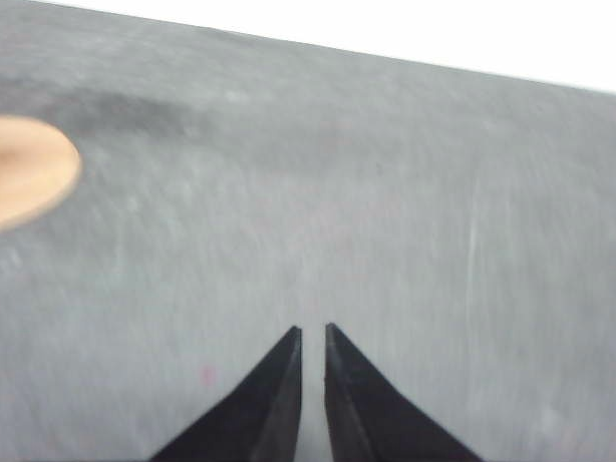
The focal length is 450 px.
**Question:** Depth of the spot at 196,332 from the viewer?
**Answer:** 272 millimetres

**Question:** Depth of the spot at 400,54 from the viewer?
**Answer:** 645 millimetres

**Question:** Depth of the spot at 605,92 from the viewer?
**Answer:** 628 millimetres

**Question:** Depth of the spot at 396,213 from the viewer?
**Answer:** 378 millimetres

